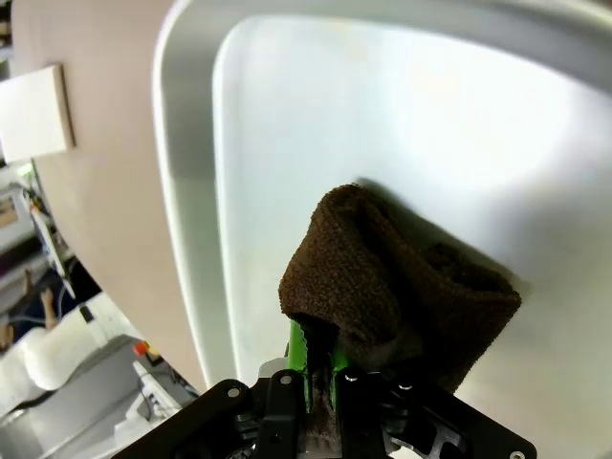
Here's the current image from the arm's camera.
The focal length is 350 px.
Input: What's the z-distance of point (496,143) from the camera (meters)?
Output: Point (496,143) sits about 0.088 meters away.
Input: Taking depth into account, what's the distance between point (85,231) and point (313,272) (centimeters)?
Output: Approximately 52.0 centimeters.
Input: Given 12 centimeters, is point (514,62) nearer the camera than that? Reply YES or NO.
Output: YES
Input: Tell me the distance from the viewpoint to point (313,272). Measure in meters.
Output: About 0.112 meters from the camera.
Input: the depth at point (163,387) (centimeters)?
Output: Maybe 98.4 centimeters.
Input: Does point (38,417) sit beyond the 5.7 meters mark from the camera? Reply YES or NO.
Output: NO
